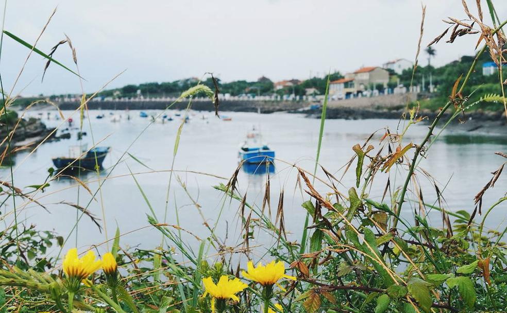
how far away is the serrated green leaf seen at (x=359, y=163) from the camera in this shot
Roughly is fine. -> 73 centimetres, roughly.
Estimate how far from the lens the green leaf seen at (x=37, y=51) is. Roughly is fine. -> About 77 centimetres from the camera.
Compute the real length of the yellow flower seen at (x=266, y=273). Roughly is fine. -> It's 5 centimetres long.
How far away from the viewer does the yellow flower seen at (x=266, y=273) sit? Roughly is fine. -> Estimated at 71 centimetres.
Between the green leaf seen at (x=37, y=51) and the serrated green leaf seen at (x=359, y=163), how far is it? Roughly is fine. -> Roughly 35 centimetres in a straight line.
